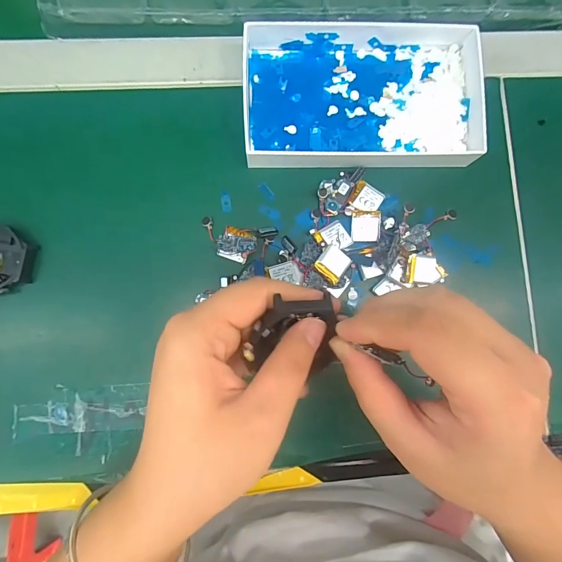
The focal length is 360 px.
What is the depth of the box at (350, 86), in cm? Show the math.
Endpoints: (243, 95), (484, 92)
Physical size: about 18.1 cm
Size in the image = sqrt((484 - 243)^2 + (95 - 92)^2) = 241 px
Distance from the camera = focal length * physical size / size in the image = 360 * 18.1 / 241 = 27.0 cm
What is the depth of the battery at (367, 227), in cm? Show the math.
Endpoints: (365, 212), (365, 242)
Physical size: about 2.3 cm
Size in the image = 242 - 212 = 30 px
Distance from the camera = focal length * physical size / size in the image = 360 * 2.3 / 30 = 27.6 cm
